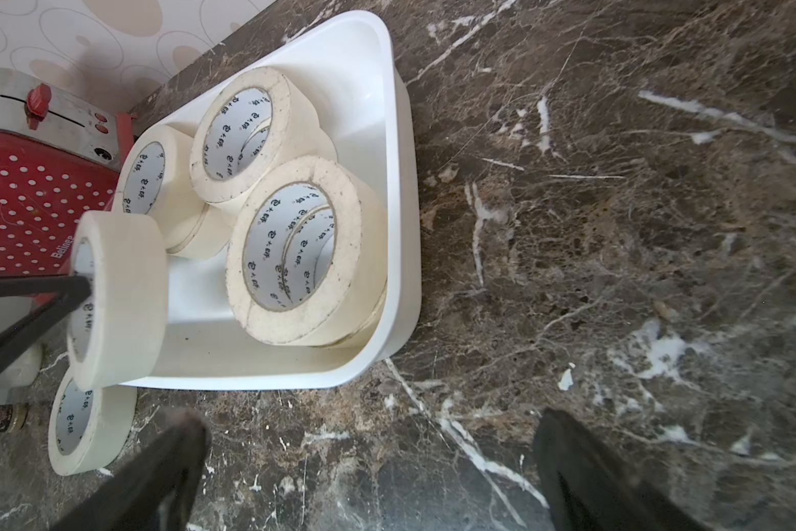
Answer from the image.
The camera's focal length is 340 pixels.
- If the robot exchanged the positions of the tape and the roll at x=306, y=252, would the roll appear on the right or left of the tape?
- Left.
- Does moving the roll leftward, as the camera sees it, eat into the gap between it and the tape?
- Yes.
